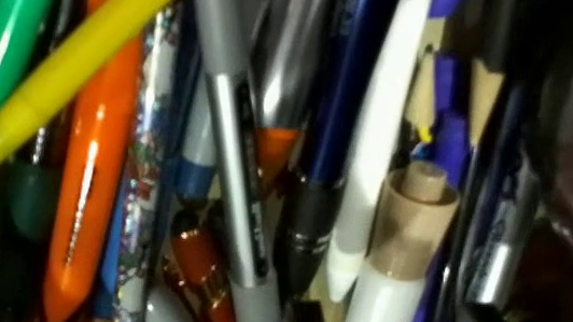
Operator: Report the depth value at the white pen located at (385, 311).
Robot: Roughly 19.2 cm.
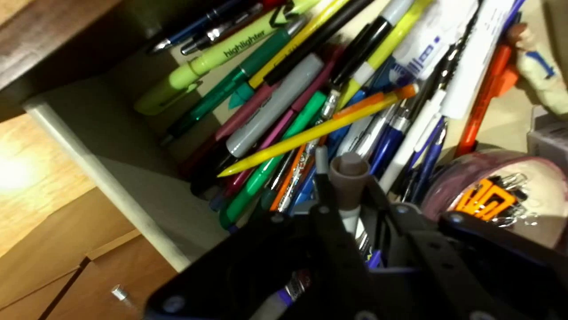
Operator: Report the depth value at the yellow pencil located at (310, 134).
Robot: Roughly 21.7 cm.
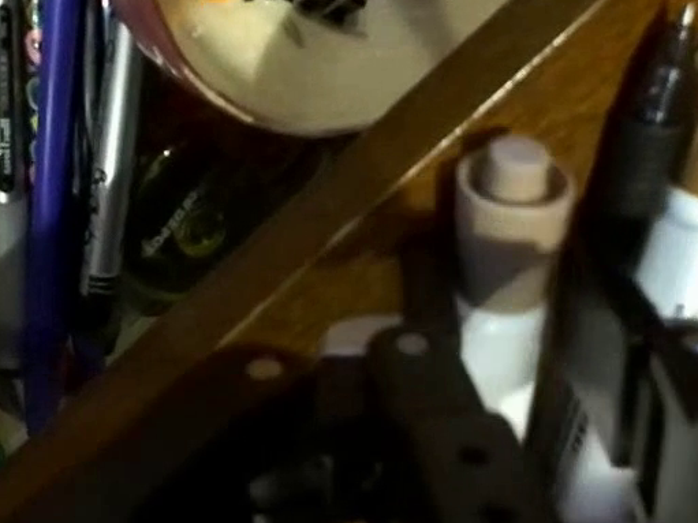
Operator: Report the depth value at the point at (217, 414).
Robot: Roughly 11.6 cm.
